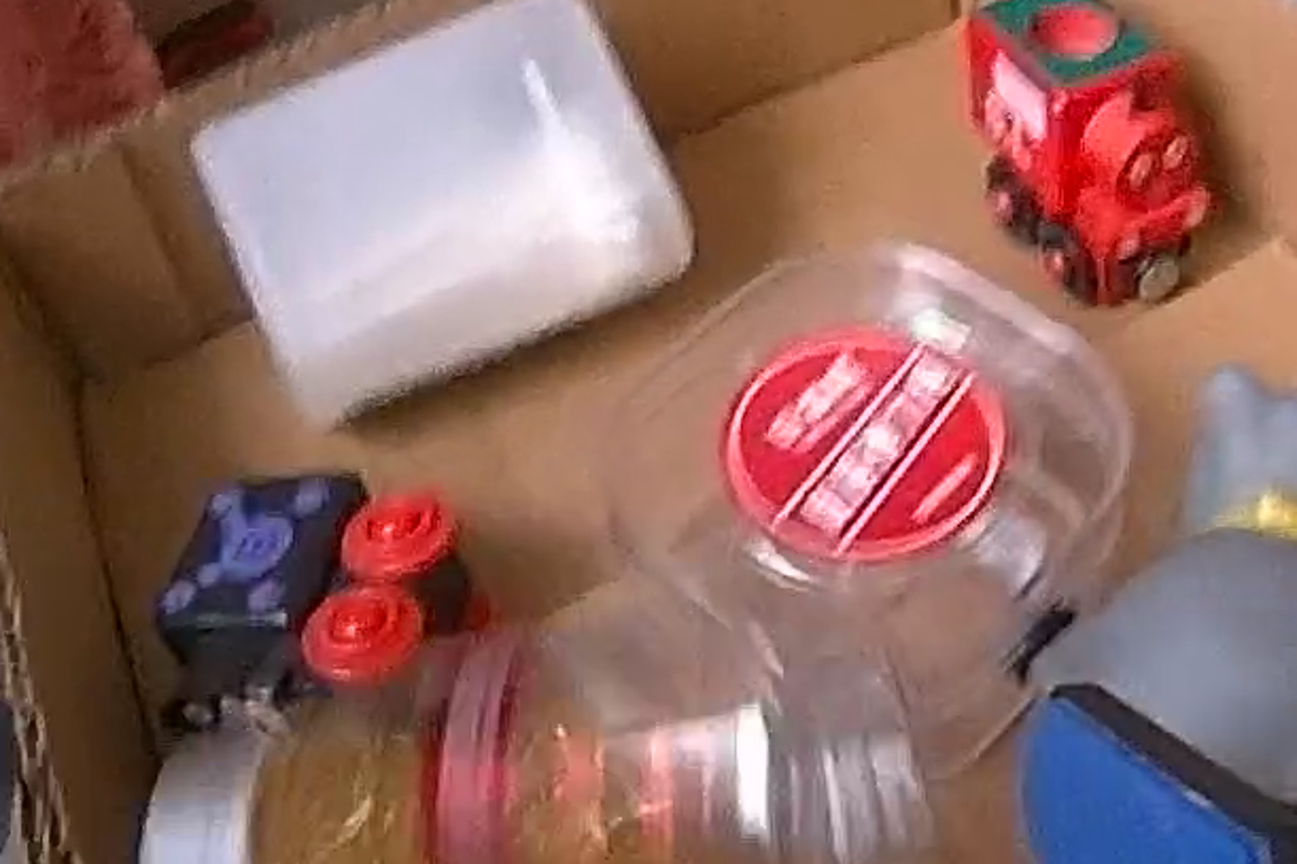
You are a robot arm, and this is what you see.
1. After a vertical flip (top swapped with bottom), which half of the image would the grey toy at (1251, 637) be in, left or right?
right
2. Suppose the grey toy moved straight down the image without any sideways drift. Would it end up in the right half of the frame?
yes
